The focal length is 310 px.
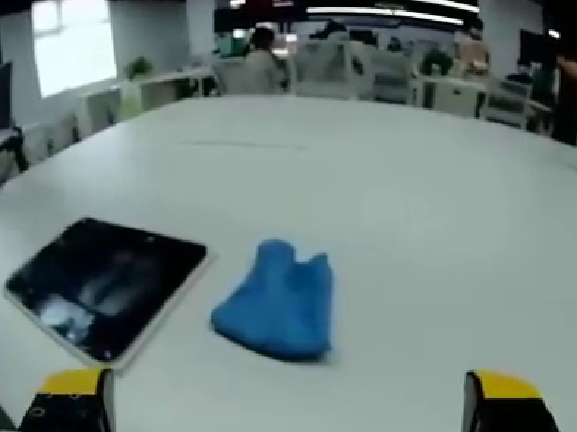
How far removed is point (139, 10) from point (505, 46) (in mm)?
6092

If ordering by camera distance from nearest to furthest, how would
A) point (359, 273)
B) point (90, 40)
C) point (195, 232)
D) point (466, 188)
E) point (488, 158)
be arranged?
1. point (359, 273)
2. point (195, 232)
3. point (466, 188)
4. point (488, 158)
5. point (90, 40)

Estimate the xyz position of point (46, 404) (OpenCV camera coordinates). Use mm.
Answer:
(-72, 56, 58)

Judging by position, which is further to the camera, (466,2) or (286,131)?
(466,2)

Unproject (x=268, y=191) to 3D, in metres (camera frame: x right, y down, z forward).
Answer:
(-0.027, -0.034, 0.418)

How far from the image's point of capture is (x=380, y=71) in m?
2.245

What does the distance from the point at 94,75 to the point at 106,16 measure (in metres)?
1.186

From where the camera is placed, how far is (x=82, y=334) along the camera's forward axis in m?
0.198

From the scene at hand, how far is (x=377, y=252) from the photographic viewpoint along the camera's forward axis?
29.7cm

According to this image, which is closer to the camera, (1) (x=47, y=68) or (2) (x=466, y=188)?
(2) (x=466, y=188)

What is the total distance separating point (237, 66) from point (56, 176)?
1.891 m

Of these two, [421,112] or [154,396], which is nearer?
[154,396]

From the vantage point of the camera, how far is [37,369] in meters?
0.164

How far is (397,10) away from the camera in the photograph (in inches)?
160.07

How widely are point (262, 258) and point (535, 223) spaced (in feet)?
1.271

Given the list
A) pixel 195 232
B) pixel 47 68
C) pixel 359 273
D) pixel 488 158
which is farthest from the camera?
pixel 47 68

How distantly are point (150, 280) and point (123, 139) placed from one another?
2.143 ft

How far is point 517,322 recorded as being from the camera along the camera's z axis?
0.202m

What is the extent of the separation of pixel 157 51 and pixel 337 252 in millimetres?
6410

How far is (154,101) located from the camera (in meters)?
3.716

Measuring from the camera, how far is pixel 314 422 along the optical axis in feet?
0.505

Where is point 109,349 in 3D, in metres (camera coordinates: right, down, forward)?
(-0.135, 0.099, 0.189)

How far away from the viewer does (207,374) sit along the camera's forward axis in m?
0.183
